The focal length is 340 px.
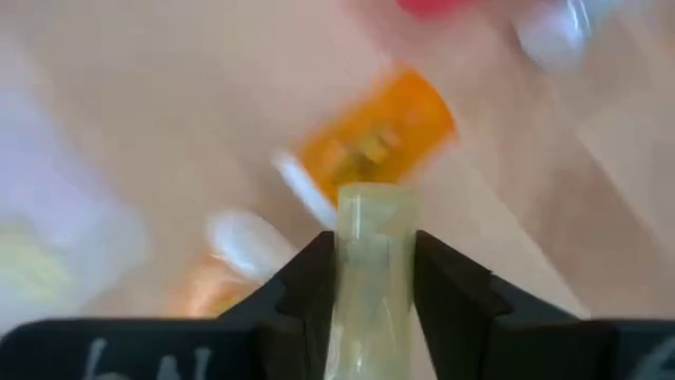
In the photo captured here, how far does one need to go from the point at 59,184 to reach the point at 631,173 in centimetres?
29.6

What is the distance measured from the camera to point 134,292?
0.18 meters

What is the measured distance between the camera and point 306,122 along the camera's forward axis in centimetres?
17.3

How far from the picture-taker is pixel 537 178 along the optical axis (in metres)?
0.17

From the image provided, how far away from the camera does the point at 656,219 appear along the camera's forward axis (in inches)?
6.81

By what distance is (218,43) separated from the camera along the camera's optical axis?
6.73 inches

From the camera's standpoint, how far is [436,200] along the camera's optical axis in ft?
0.58

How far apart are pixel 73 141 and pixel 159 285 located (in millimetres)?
88

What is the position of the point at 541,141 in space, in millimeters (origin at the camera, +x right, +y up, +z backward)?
(102, 25, -171)

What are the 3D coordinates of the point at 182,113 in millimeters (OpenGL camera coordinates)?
(-80, 40, -175)

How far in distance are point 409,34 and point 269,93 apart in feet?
0.25

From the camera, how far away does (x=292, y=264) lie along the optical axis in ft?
0.27

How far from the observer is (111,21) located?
0.17 m

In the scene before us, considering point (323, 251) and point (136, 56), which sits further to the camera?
point (136, 56)

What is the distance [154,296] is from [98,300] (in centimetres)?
3.2

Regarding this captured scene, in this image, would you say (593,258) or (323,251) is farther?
(593,258)
